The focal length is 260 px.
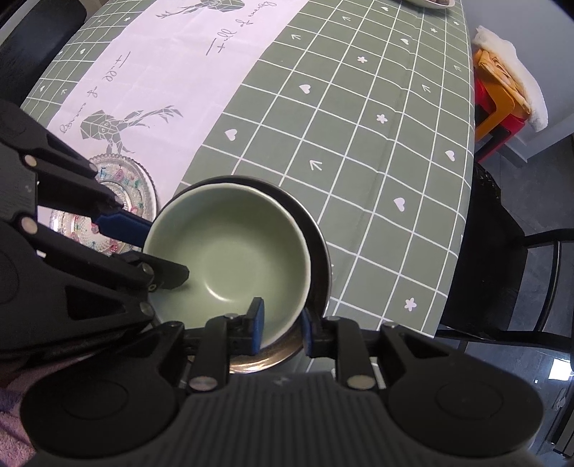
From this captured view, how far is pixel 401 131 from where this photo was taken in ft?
0.94

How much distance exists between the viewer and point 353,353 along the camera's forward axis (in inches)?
2.86

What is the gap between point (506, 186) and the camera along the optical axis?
1070 mm

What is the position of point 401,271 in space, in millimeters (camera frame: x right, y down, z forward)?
(125, 31, 262)

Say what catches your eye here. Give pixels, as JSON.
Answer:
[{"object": "patterned glass plate", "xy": [133, 186]}]

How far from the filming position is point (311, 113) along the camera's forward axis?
0.29 meters

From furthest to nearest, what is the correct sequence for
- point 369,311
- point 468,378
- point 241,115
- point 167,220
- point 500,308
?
point 500,308 → point 241,115 → point 369,311 → point 167,220 → point 468,378

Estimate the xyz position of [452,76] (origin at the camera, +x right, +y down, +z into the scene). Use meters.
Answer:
(0.269, -0.262, 0.303)

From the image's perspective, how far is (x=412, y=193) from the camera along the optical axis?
0.900 ft

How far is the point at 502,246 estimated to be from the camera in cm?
59.8

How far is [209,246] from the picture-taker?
16.4 centimetres

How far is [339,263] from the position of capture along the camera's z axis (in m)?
0.26

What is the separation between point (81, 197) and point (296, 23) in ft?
1.28

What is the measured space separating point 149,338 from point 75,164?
10.2cm

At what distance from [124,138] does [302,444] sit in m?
0.36

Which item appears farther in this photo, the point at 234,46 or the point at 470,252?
the point at 470,252

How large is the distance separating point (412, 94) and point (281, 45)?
193 mm

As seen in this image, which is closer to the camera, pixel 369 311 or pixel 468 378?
pixel 468 378
